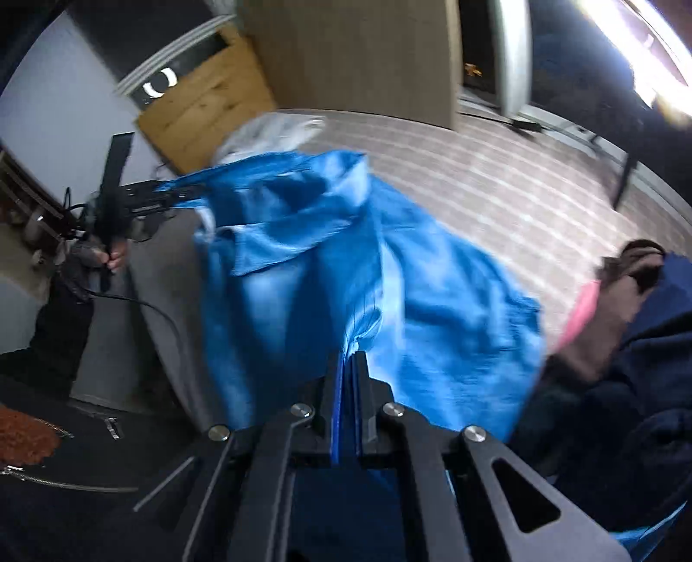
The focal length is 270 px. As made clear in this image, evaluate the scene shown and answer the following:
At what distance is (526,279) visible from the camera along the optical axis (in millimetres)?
274

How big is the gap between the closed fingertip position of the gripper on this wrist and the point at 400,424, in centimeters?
6.3

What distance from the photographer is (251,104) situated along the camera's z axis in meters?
0.636

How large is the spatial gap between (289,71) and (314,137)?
24.3 centimetres

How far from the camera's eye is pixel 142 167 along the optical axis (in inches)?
21.49

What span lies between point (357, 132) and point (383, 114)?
72mm

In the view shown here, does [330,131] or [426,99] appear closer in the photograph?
[426,99]

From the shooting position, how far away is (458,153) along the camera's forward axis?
0.396 m

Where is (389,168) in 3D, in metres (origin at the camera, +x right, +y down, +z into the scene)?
(0.076, -0.209, 0.426)

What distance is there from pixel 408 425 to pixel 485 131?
55.1 centimetres

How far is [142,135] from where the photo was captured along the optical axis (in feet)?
1.605

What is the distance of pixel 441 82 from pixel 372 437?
1.677 feet

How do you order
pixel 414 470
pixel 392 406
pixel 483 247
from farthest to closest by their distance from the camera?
pixel 483 247 → pixel 392 406 → pixel 414 470

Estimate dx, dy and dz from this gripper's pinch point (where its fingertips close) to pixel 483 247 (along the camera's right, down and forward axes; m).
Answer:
(0.178, -0.090, 0.181)

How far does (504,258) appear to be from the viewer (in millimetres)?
294

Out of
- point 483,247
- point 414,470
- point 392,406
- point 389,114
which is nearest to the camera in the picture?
point 414,470

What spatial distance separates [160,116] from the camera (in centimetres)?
47.8

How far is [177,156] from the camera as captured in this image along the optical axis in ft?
1.903

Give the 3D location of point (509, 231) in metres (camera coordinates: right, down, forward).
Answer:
(0.223, -0.077, 0.307)

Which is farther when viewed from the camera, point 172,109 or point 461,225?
point 172,109

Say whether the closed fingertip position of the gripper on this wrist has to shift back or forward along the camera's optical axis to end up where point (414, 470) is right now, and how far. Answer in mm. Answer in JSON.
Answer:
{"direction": "back", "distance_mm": 79}

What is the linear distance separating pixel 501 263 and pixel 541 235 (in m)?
0.085

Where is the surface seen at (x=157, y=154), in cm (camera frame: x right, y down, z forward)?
(-54.3, -39.0, 55.4)

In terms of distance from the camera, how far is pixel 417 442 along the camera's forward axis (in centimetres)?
5.9

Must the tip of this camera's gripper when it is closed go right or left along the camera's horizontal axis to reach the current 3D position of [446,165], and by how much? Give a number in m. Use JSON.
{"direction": "right", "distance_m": 0.169}

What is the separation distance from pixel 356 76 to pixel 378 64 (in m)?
0.069

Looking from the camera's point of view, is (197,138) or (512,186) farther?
(197,138)
